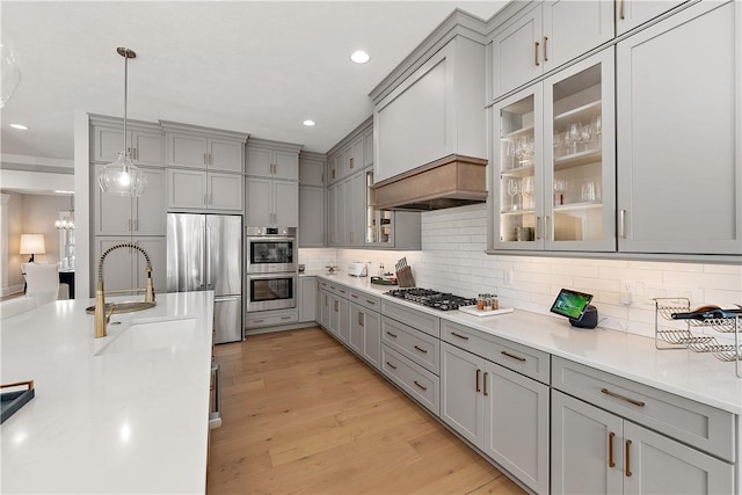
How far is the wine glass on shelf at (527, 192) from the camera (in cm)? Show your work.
Edges: (527, 176), (528, 210)
Real size ≈ 22.3 cm
Apparent size = √((528 - 527)² + (210 - 176)²) = 34 px
Focal length ≈ 330 px
Distance = focal length · real size / apparent size = 330 · 22.3 / 34 = 216.4 cm
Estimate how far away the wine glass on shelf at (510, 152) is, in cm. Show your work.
Edges: (508, 137), (509, 170)
Real size ≈ 22.9 cm
Apparent size = √((509 - 508)² + (170 - 137)²) = 33 px
Distance = focal length · real size / apparent size = 330 · 22.9 / 33 = 229.0 cm
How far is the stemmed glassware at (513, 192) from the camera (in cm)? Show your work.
Edges: (513, 178), (513, 210)
Real size ≈ 22.1 cm
Apparent size = 210 - 178 = 32 px
Distance = focal length · real size / apparent size = 330 · 22.1 / 32 = 227.9 cm
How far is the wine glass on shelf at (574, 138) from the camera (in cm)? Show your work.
Edges: (571, 124), (576, 153)
Real size ≈ 16.7 cm
Apparent size = √((576 - 571)² + (153 - 124)²) = 29 px
Distance = focal length · real size / apparent size = 330 · 16.7 / 29 = 190.0 cm
